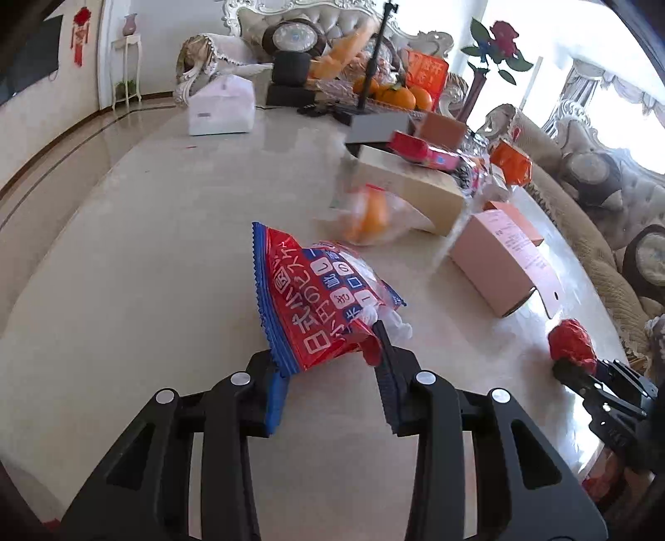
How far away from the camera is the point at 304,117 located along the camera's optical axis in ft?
1.283

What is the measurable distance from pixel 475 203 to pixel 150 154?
1.406 feet

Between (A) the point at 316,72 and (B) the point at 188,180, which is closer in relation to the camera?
(B) the point at 188,180

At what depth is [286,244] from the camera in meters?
0.109

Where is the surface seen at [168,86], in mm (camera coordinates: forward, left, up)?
(1991, 1970, 2216)

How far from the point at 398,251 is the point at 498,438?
16.0cm

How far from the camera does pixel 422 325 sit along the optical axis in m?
0.153

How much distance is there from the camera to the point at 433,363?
0.137m

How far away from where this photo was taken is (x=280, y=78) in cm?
39.5

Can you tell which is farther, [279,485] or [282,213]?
[282,213]

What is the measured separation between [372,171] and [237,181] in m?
0.123

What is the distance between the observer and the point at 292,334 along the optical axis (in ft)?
0.297

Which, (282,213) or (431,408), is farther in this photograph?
(282,213)

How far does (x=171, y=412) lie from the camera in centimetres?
5.6

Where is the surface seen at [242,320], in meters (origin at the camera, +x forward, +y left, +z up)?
(0.131, 0.049, -0.027)

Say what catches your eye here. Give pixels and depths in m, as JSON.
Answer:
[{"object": "marble table", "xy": [145, 271], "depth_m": 0.134}, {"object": "white tissue box", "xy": [220, 104], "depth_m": 0.260}]

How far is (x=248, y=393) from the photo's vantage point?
0.233ft

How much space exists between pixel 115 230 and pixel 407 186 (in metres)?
0.240
